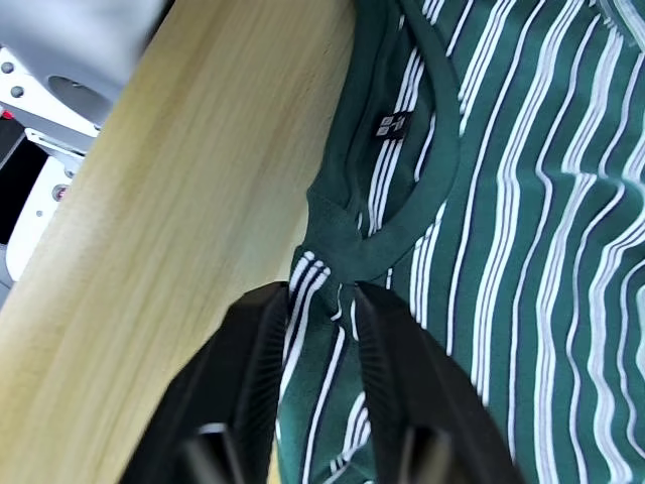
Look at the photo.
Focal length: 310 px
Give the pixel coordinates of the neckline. column 423, row 192
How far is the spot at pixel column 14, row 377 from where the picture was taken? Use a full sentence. The spot at pixel column 14, row 377 has a depth from the camera of 11.4cm.
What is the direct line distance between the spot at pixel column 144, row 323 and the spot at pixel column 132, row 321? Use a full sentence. distance from the spot at pixel column 144, row 323 to the spot at pixel column 132, row 321 is roughly 0.5cm
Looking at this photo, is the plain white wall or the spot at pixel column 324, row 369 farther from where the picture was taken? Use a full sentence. I'd need a view that shows the plain white wall, and this one doesn't.
